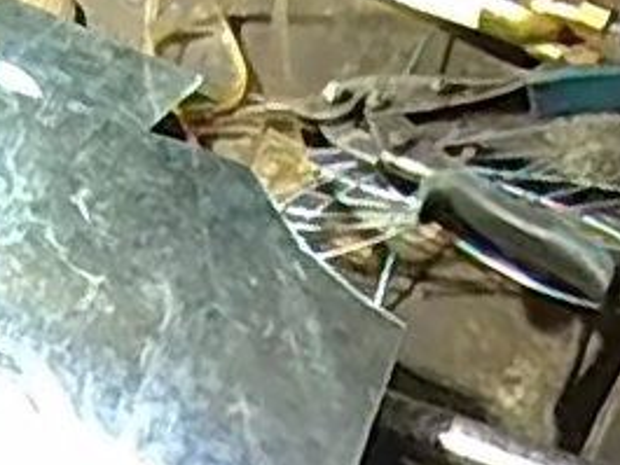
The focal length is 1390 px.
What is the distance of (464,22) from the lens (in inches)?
29.15

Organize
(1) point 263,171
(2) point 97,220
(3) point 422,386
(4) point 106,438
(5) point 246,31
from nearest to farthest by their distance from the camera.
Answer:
(4) point 106,438 → (2) point 97,220 → (3) point 422,386 → (1) point 263,171 → (5) point 246,31

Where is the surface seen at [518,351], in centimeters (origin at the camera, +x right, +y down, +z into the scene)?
(9.4, 5.4, 63.8)

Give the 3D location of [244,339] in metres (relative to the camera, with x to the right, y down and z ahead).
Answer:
(-0.024, 0.039, 0.508)

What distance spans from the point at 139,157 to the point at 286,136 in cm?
13.5

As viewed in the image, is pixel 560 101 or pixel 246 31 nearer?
pixel 560 101

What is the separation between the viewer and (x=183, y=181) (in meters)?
0.557

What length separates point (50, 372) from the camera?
1.616 feet

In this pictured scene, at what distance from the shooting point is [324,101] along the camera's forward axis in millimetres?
685

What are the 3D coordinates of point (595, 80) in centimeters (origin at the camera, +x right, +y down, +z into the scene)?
(13.0, -6.9, 64.1)

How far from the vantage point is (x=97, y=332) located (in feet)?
1.659

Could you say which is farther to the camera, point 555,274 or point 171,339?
point 555,274

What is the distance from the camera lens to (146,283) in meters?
0.522

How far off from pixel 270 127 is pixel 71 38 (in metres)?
0.118

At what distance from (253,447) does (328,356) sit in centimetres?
4.7

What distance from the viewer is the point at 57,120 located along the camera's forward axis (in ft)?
1.865

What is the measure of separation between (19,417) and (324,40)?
352 millimetres

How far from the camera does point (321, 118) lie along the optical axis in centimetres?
68.4

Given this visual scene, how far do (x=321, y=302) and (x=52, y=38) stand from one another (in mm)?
264

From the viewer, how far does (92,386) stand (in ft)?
1.609

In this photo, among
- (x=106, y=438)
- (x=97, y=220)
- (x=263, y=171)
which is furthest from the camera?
(x=263, y=171)

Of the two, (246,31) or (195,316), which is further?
(246,31)

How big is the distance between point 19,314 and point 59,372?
2.9 centimetres
